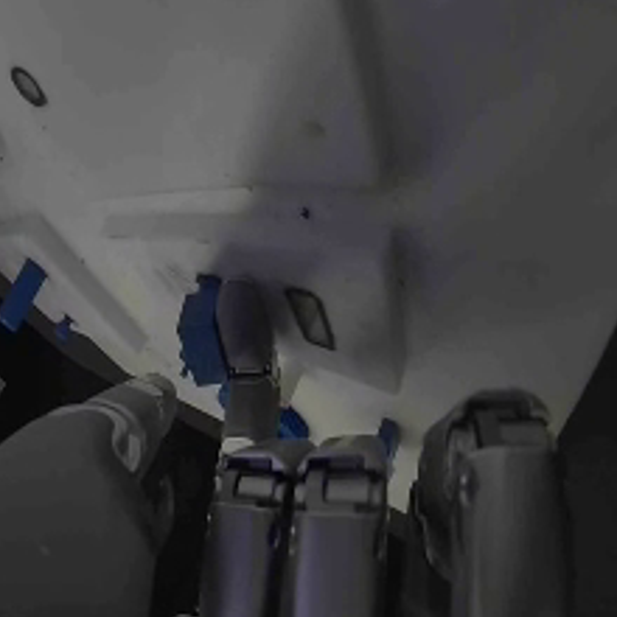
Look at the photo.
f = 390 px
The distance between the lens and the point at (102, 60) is 0.072 m.
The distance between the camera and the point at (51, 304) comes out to 0.250 m.
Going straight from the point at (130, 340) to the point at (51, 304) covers 0.086 m.
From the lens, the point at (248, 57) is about 0.063 m away.
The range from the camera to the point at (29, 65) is 0.078 m.
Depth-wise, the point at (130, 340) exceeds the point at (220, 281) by 0.105 m.
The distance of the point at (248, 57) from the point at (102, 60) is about 0.036 m.
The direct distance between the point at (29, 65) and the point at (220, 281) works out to 0.079 m.
